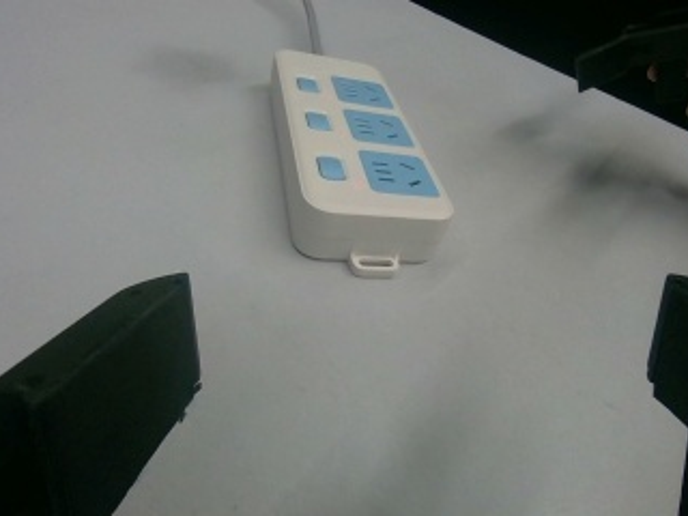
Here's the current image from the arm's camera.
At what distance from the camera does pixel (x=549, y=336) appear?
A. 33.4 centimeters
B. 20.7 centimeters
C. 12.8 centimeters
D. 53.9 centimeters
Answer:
B
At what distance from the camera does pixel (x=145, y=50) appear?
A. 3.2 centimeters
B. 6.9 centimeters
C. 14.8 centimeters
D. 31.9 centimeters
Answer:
D
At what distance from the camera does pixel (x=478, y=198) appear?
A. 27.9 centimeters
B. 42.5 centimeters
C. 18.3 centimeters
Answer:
A
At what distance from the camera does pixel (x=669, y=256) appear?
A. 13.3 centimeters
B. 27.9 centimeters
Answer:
B
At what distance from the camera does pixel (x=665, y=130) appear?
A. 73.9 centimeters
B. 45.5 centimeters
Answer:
B
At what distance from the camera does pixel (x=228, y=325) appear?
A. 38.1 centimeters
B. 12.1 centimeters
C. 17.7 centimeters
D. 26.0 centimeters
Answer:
C
